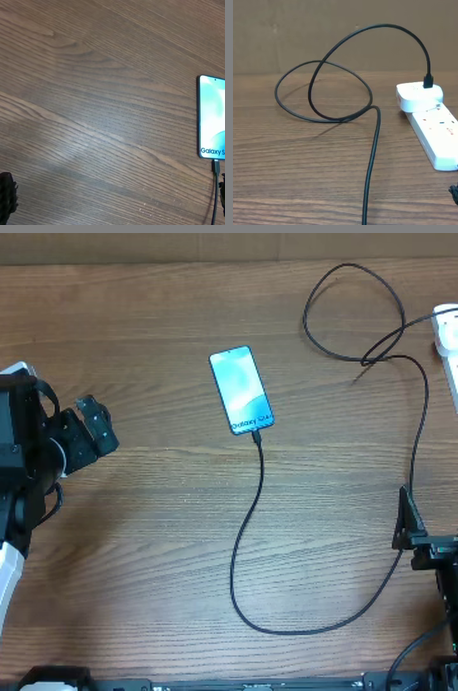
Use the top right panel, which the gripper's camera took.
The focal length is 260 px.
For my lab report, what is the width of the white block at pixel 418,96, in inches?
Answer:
1.9 in
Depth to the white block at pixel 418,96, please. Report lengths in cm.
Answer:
40.4 cm
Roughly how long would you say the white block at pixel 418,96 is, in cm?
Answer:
7.1 cm
